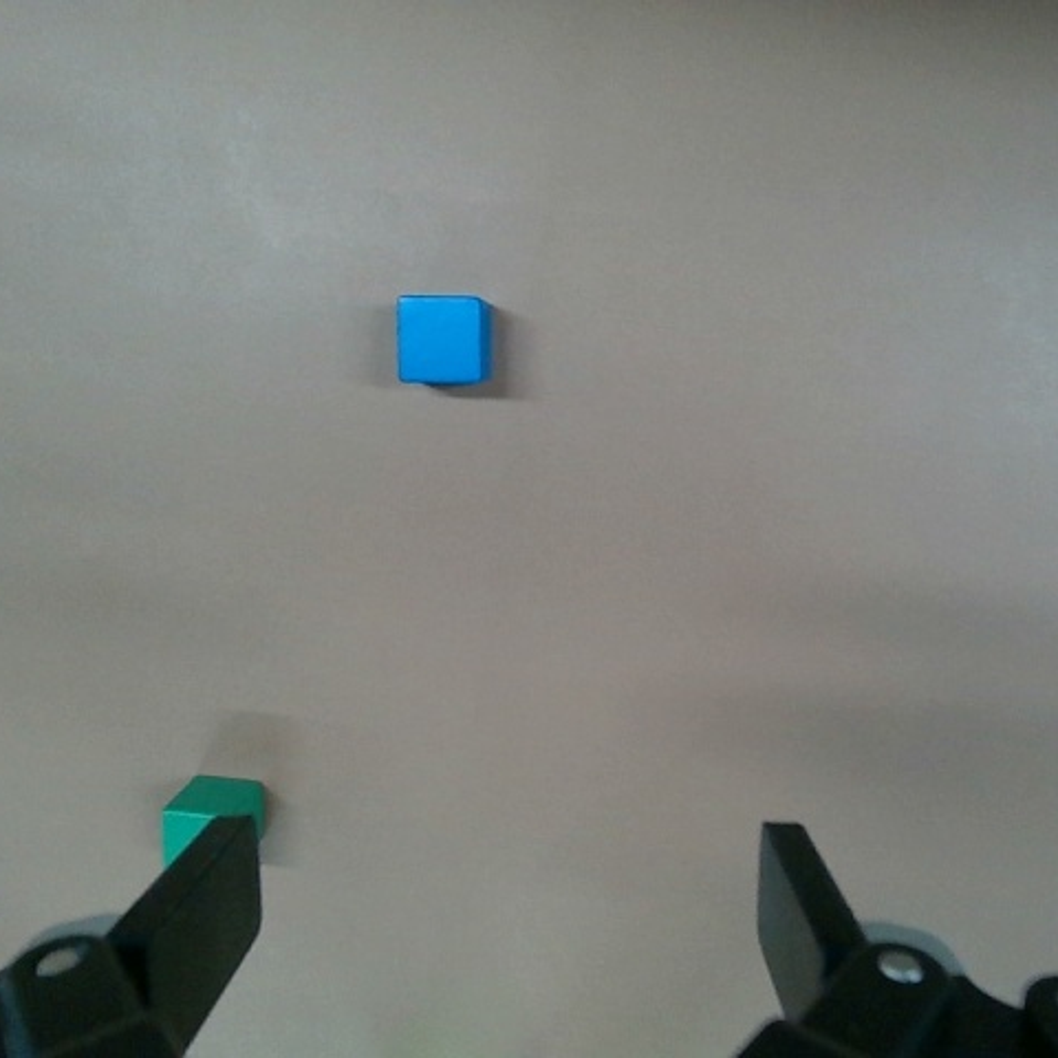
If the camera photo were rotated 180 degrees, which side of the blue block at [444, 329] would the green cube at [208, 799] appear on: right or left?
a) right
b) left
a
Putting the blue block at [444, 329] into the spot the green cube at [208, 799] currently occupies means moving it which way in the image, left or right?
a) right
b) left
b
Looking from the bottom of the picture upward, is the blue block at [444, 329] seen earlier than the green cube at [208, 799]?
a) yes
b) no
b
